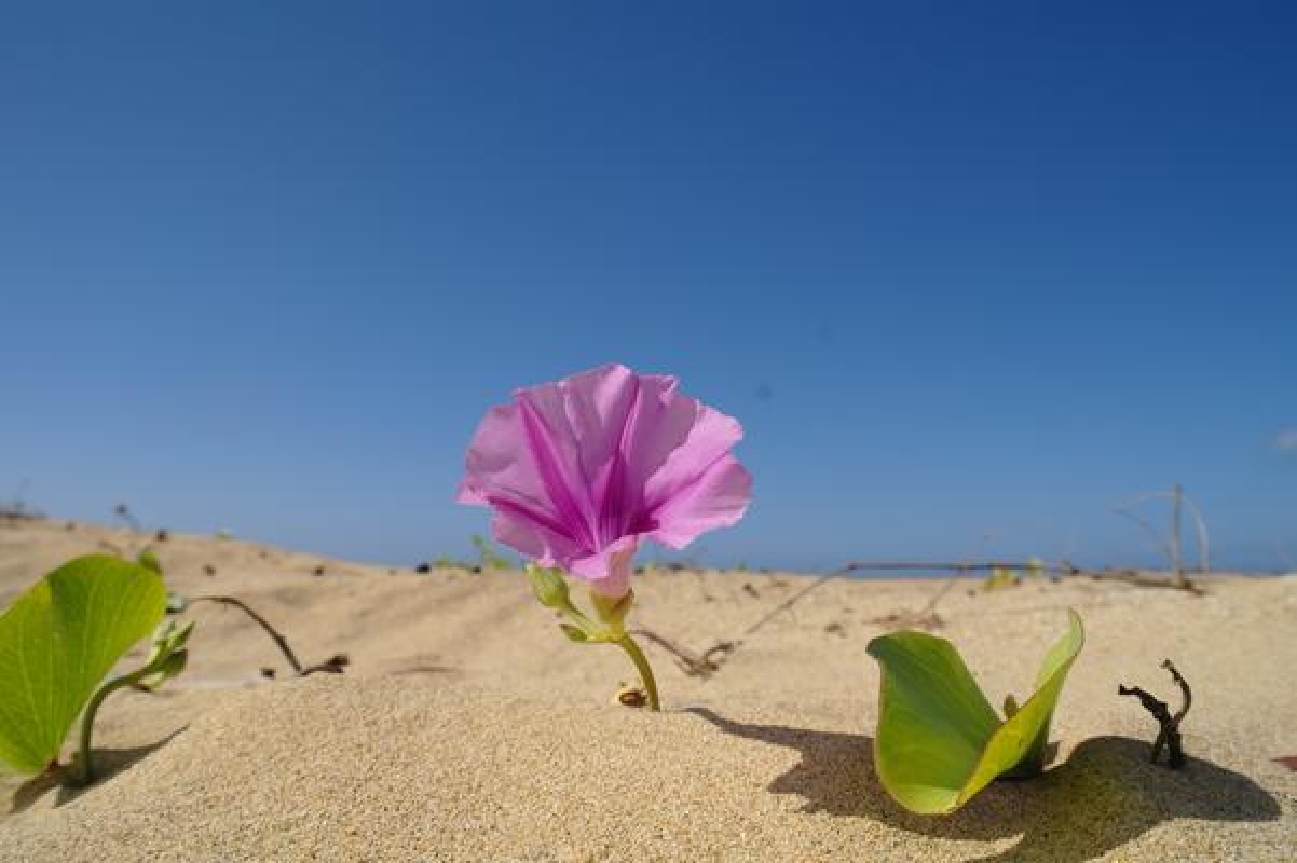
true width of the pink flower (inches) = 2.4
closer one (the pink flower, the curled dry stick at [279, 639]) = pink flower
distance between the curled dry stick at [279, 639] and the pink flower at [605, 471] (inches) = 5.7
